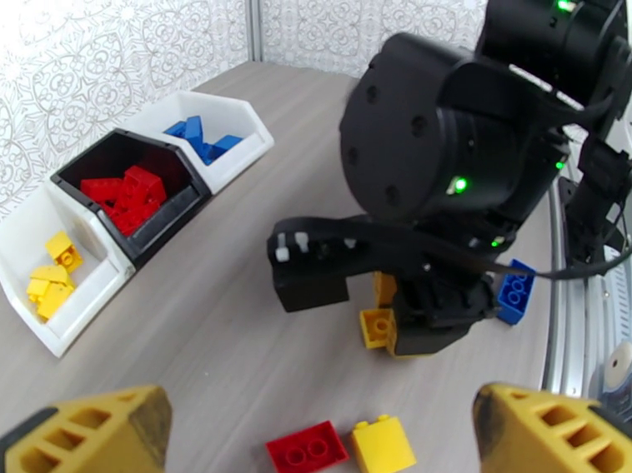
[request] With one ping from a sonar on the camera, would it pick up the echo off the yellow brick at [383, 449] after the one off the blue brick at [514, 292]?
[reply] no
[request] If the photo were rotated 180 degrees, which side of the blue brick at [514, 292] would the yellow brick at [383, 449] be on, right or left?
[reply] right
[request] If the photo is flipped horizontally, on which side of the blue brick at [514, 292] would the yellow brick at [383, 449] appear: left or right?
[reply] right
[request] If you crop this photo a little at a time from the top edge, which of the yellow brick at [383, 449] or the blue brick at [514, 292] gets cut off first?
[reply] the blue brick
